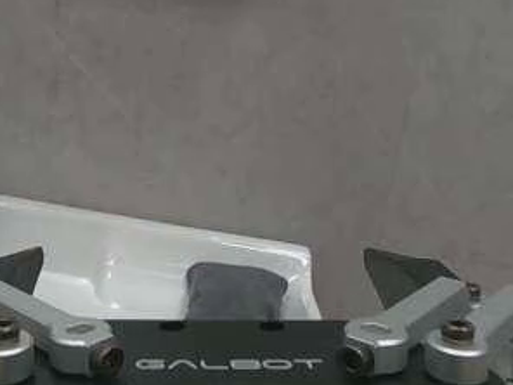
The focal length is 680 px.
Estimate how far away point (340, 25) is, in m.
0.69
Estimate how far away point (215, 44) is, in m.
0.70
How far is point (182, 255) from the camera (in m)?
0.71
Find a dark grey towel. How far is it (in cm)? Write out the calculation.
Pixel: (224, 292)
Edges: (189, 290), (282, 294)
Span in pixels = sqrt((282 - 189)^2 + (294 - 290)^2) = 93 px
Actual span ≈ 8.9 cm
Distance from the camera = focal length * actual span / span in pixels = 680 * 8.9 / 93 = 65.1 cm
